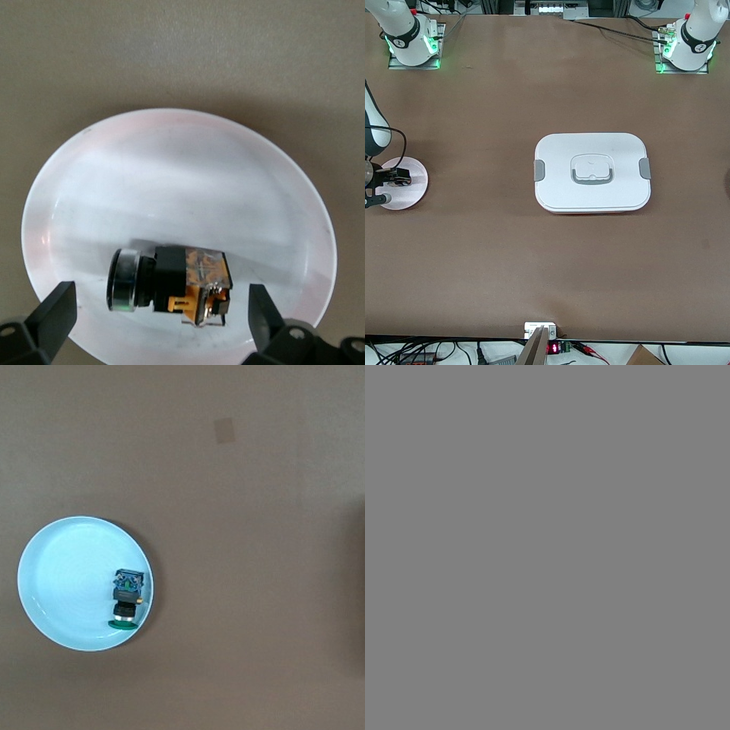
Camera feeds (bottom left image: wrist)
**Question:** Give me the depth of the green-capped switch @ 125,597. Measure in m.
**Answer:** About 0.540m

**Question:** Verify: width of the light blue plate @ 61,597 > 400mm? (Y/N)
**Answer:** N

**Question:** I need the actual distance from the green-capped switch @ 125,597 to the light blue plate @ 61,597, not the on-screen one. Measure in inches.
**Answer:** About 4.2in

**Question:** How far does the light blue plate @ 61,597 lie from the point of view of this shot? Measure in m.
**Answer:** About 0.578m

